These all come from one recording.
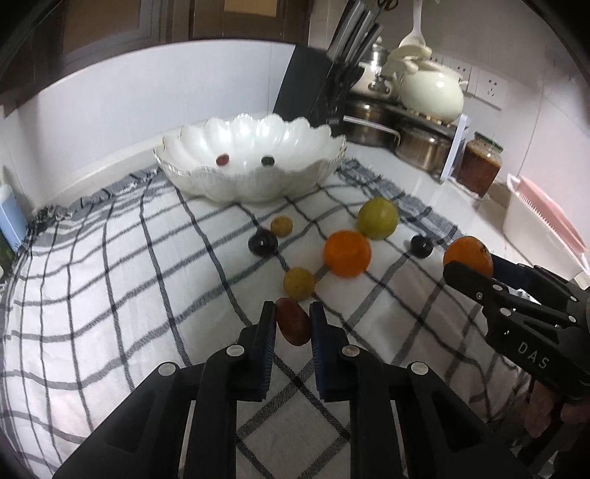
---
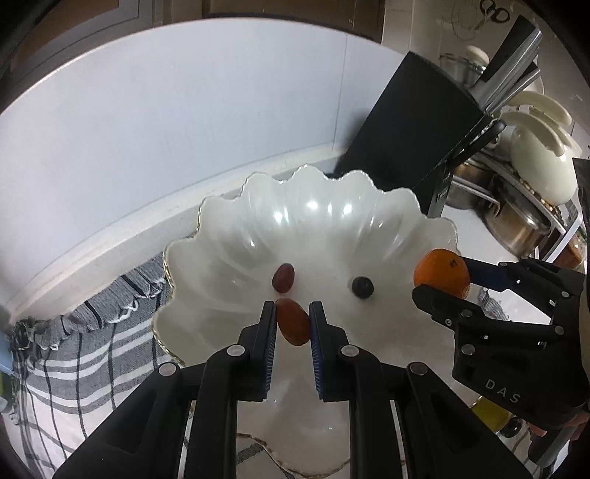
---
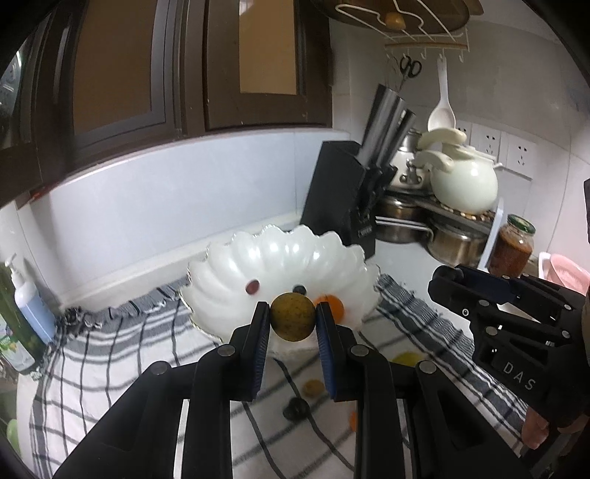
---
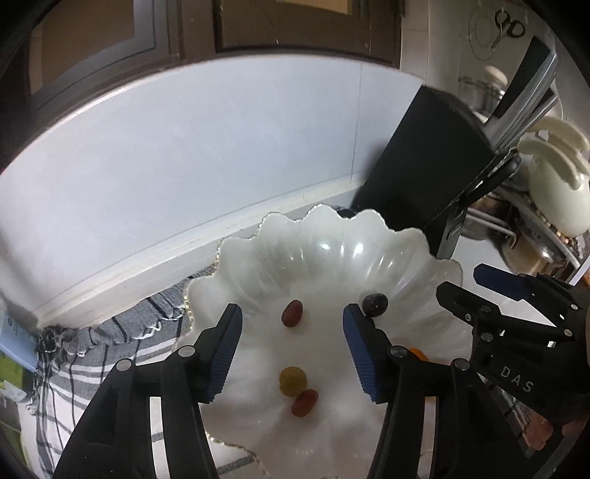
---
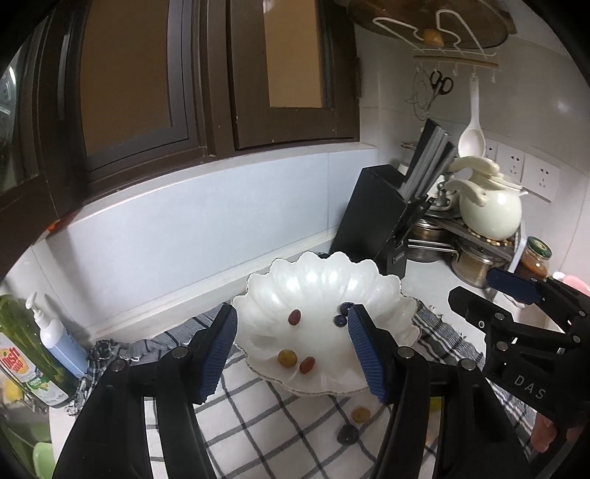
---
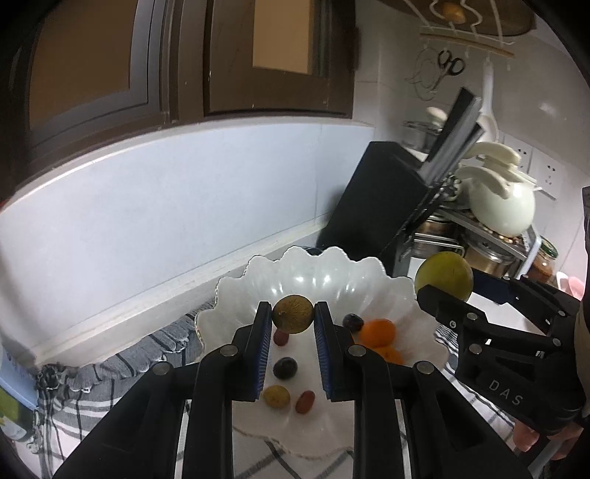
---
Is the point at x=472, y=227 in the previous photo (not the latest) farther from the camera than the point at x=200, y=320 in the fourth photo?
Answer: yes
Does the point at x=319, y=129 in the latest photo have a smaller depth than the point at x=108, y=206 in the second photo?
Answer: no
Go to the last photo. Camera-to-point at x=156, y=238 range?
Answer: roughly 24.8 cm
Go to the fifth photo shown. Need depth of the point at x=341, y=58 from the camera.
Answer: roughly 40.9 cm
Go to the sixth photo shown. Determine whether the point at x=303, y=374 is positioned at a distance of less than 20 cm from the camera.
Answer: no
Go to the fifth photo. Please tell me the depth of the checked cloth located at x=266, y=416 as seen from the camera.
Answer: roughly 24.1 cm
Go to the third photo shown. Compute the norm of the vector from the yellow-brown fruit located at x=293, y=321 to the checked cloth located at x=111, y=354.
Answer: roughly 33.5 cm
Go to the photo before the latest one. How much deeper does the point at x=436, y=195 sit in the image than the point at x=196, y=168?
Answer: roughly 7.4 cm
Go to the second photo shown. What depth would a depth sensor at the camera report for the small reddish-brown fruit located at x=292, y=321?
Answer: roughly 10.9 cm
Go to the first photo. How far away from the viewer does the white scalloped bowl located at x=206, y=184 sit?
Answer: roughly 21.9 cm
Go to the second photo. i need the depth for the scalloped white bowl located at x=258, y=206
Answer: roughly 23.2 cm
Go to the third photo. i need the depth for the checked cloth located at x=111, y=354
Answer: roughly 24.0 cm
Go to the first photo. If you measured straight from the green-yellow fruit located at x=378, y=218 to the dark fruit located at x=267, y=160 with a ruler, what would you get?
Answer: roughly 20.9 cm
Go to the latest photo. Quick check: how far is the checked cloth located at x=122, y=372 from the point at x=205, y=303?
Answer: roughly 17.0 cm
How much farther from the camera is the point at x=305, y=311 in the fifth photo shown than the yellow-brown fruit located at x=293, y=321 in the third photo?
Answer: 28.1 cm
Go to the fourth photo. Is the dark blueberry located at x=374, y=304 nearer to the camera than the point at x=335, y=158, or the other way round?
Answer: the dark blueberry located at x=374, y=304
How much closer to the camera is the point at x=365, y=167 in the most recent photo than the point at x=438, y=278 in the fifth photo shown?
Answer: 15.9 cm
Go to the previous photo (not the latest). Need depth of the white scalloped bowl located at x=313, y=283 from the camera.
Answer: roughly 42.8 cm
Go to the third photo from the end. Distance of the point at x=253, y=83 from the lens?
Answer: roughly 18.6 cm
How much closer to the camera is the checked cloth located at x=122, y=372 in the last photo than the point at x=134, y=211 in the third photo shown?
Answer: 11.4 cm
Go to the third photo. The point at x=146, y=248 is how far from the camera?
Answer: roughly 35.9 cm
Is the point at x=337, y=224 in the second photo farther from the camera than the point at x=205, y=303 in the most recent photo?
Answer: no
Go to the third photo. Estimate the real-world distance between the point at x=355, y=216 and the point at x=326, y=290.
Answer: roughly 14.2 cm
